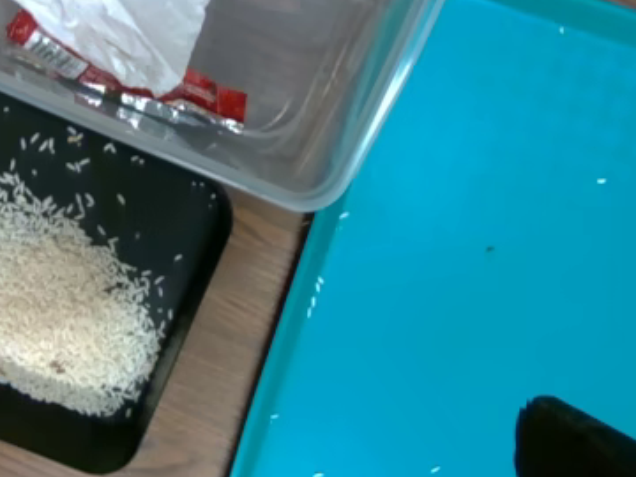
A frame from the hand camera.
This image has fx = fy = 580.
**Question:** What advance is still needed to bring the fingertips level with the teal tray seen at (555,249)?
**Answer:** 228mm.

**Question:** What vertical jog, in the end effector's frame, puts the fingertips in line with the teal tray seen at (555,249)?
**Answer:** 96mm down.

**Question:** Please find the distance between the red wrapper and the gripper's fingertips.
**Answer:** 218mm.

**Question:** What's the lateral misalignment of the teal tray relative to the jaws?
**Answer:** 186mm to the right.

